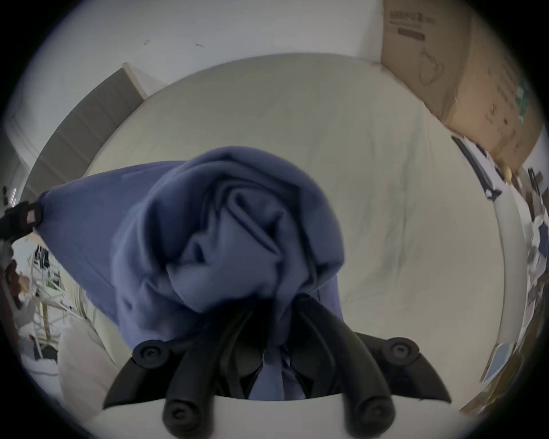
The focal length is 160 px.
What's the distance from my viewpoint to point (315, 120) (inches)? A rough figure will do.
8 inches.

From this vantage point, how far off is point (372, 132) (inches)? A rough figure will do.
7 inches.

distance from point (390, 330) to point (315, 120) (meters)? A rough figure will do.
0.27 meters.

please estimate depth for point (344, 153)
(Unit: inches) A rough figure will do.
7 inches.

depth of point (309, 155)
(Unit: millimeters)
177 millimeters.

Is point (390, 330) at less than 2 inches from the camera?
No.

